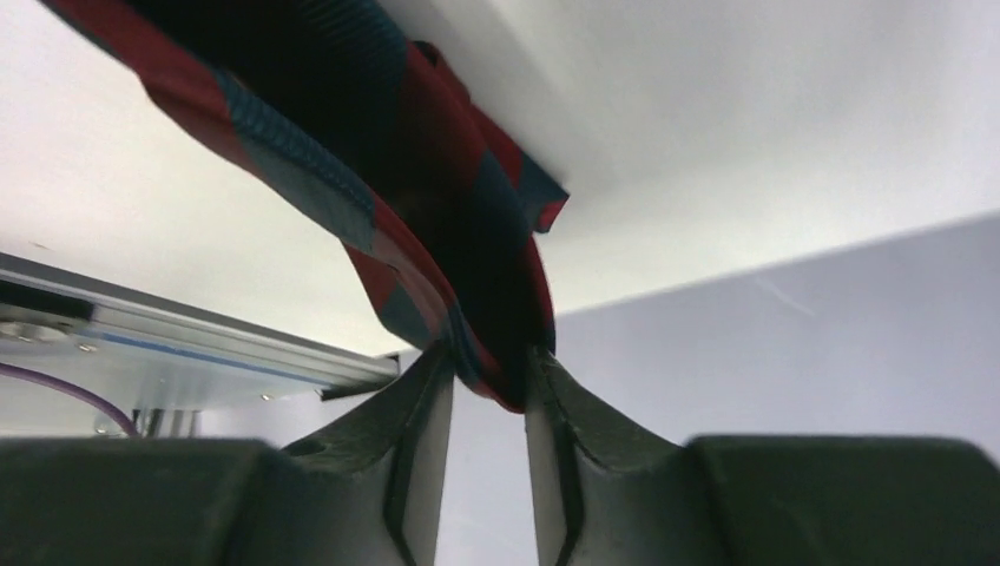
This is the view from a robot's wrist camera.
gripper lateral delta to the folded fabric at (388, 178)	1.0 inches to the left
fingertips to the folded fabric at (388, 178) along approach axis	0.9 inches
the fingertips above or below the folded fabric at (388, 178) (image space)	below
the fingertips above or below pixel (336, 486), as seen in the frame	above
